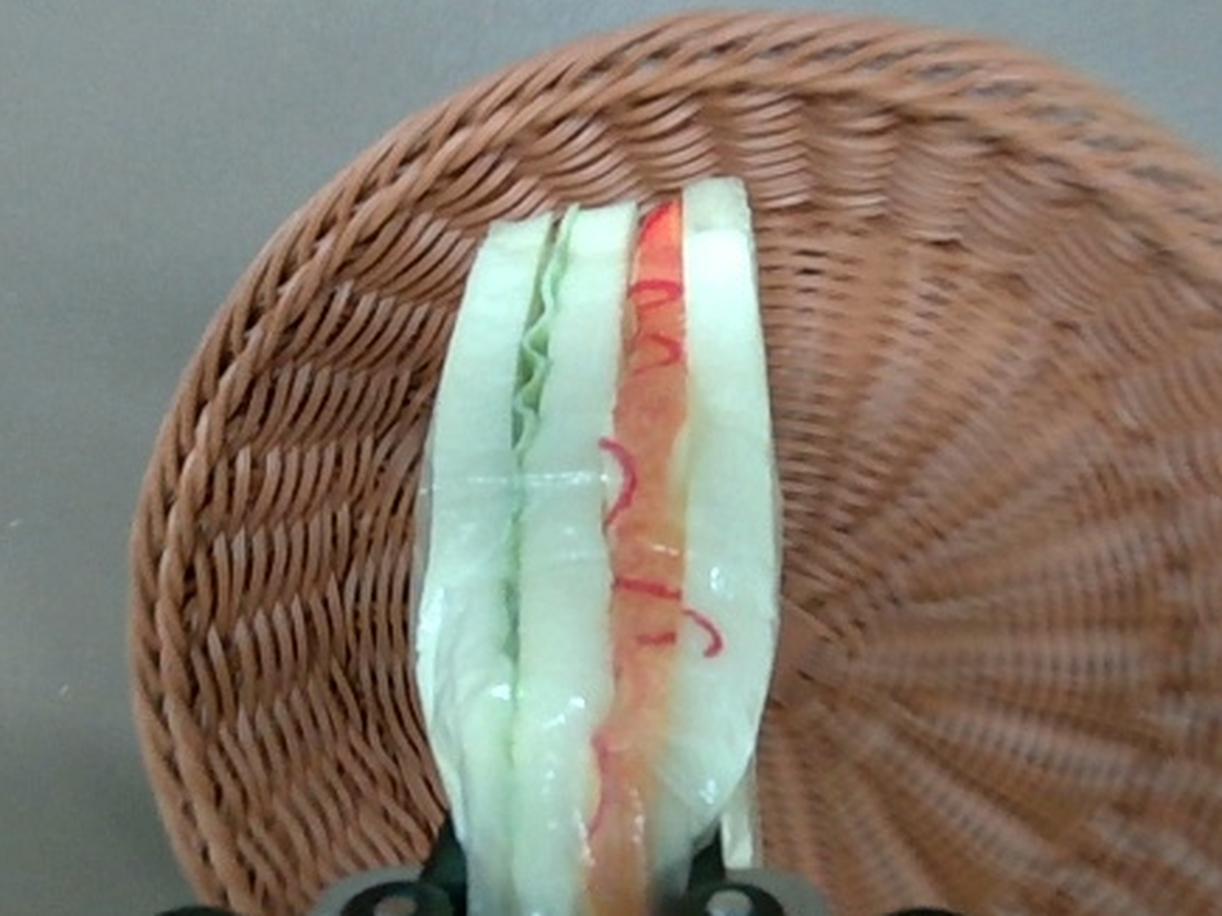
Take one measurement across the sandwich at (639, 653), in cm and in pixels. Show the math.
Actual size ≈ 4.7 cm
Edge pixels: (417, 653), (773, 653)
Size in the image = 773 - 417 = 356 px
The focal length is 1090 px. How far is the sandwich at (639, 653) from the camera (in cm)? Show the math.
Depth = focal length × actual size / size in the image = 1090 × 4.7 / 356 = 14.4 cm
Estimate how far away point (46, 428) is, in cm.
30.1
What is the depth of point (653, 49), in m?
0.219
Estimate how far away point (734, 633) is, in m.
0.143
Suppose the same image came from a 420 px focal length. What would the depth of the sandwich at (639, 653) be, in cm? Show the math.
Depth = focal length × actual size / size in the image = 420 × 4.7 / 356 = 5.5 cm
